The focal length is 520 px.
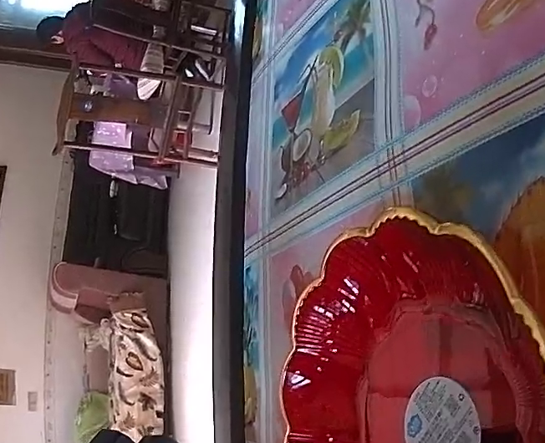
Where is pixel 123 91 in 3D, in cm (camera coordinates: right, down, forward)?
(-80.9, -70.3, 263.2)

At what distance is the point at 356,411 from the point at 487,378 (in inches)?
3.30

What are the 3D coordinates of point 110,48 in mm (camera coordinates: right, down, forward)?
(-928, -983, 2698)

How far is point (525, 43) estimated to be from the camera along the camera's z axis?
164mm

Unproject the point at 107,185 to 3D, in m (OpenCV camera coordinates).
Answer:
(-1.423, -0.333, 4.277)

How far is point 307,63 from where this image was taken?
33.4 centimetres

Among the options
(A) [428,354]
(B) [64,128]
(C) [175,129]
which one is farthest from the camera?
(C) [175,129]

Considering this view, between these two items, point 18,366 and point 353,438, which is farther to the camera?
point 18,366

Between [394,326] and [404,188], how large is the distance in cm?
6.0

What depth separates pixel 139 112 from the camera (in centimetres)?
232.4

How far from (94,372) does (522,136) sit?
438.9cm

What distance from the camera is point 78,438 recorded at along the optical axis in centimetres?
379.7

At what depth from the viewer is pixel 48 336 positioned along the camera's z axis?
13.563 feet

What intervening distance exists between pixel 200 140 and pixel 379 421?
3.327 meters

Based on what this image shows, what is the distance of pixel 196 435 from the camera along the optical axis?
2925 millimetres

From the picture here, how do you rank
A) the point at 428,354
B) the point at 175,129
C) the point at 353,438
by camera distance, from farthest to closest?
the point at 175,129 > the point at 353,438 > the point at 428,354

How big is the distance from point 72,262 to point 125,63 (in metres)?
1.824

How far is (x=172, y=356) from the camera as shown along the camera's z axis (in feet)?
11.732

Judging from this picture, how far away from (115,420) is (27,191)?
2288mm

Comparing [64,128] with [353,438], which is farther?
[64,128]

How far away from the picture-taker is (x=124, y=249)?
4005 mm

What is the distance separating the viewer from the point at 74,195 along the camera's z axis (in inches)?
167.07

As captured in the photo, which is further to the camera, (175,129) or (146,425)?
(146,425)
